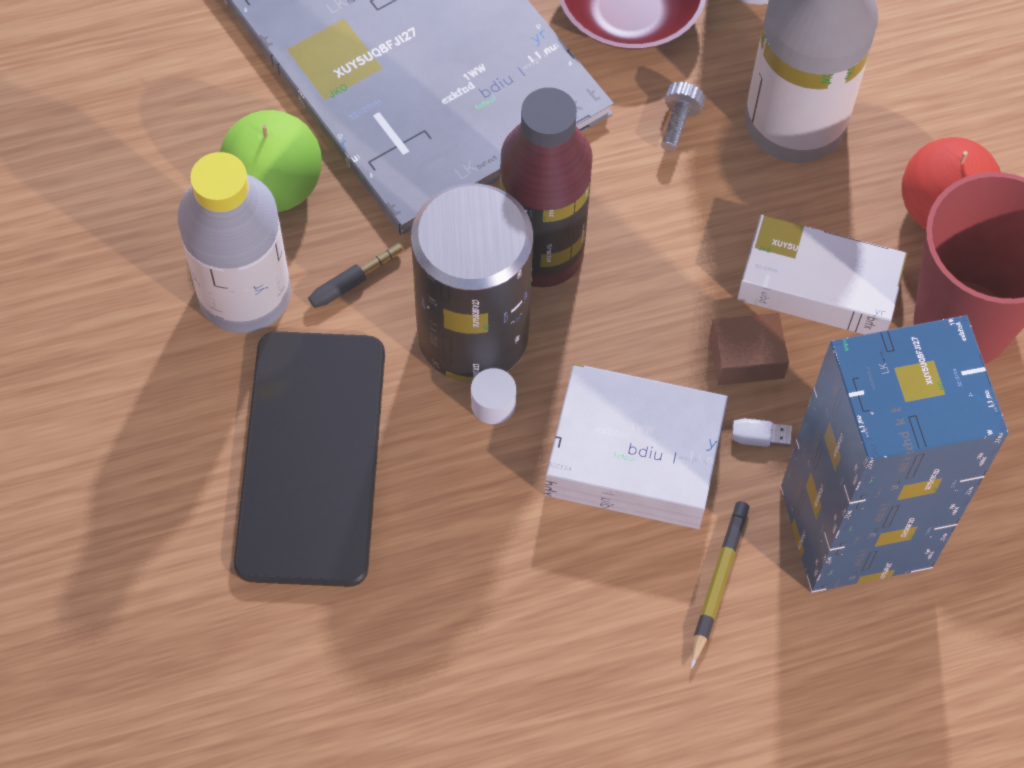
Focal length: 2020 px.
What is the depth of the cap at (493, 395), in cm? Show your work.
Actual size ≈ 3.2 cm
Edges: (493, 368), (493, 423)
Size in the image = 423 − 368 = 55 px
Distance from the camera = focal length × actual size / size in the image = 2020 × 3.2 / 55 = 117.5 cm
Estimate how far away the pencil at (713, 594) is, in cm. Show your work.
Actual size ≈ 10.2 cm
Edges: (691, 668), (743, 501)
Size in the image = √((743 − 691)² + (668 − 501)²) = 175 px
Distance from the camera = focal length × actual size / size in the image = 2020 × 10.2 / 175 = 117.7 cm
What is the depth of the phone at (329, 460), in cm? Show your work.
Actual size ≈ 7.5 cm
Edges: (245, 453), (376, 464)
Size in the image = √((376 − 245)² + (464 − 453)²) = 131 px
Distance from the camera = focal length × actual size / size in the image = 2020 × 7.5 / 131 = 115.6 cm
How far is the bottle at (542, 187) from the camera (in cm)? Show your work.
Actual size ≈ 5.0 cm
Edges: (500, 187), (589, 187)
Size in the image = 589 − 500 = 89 px
Distance from the camera = focal length × actual size / size in the image = 2020 × 5.0 / 89 = 113.5 cm
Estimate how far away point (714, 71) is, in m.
1.283
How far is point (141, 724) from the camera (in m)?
1.093
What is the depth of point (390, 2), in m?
1.288
